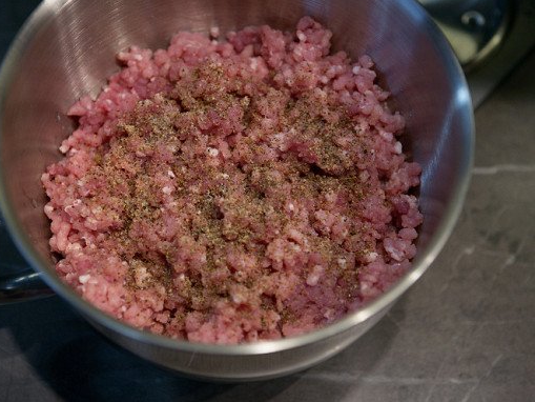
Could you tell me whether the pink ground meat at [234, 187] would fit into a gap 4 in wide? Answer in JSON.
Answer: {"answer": false}
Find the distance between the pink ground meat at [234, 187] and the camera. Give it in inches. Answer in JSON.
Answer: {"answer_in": 16.0}
